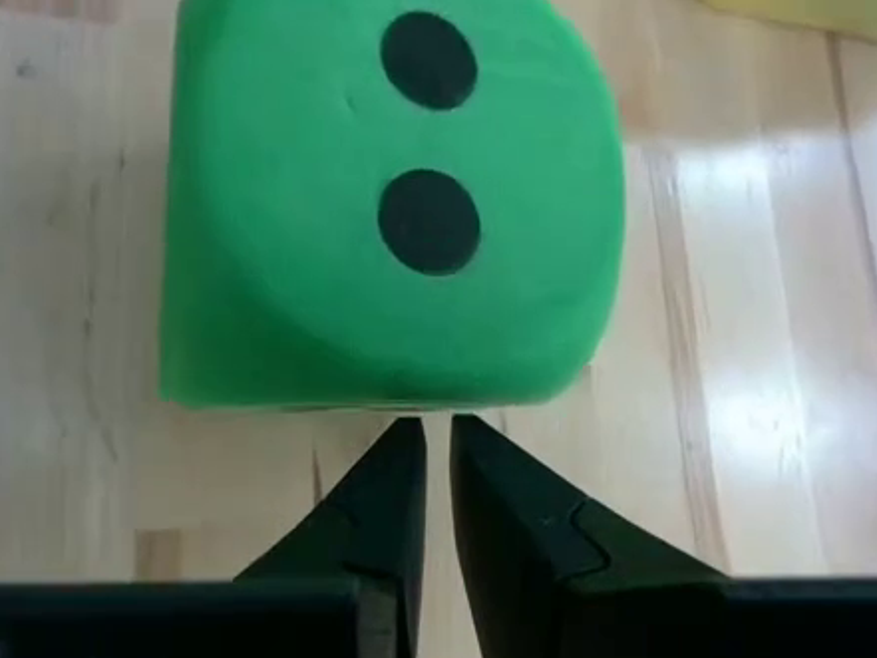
How far are the tips of the gripper jaws from the green die at (398, 189)?
1. 2 cm
2. 4 cm
Answer: 2.
